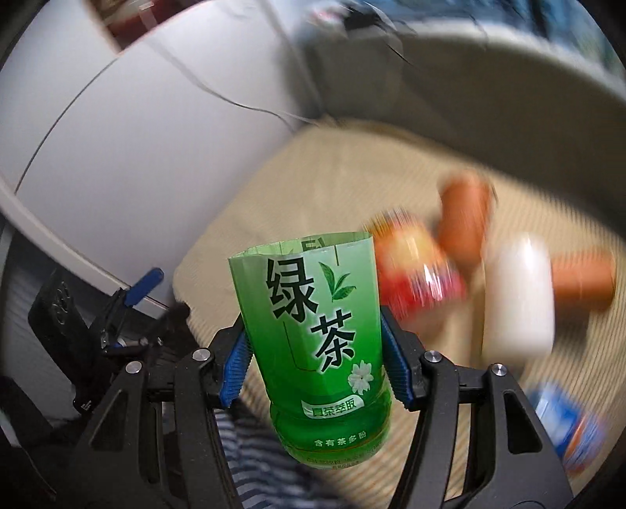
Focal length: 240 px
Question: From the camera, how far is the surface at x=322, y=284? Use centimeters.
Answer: roughly 7.6 centimeters

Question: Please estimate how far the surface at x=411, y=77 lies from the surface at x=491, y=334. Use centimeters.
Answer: roughly 36.4 centimeters

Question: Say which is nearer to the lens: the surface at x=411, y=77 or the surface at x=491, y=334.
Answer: the surface at x=491, y=334

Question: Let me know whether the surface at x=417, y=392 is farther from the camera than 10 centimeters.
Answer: nope

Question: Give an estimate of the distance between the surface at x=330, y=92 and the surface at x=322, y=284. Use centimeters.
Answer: roughly 50.1 centimeters

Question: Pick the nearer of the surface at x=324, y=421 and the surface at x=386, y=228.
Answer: the surface at x=324, y=421

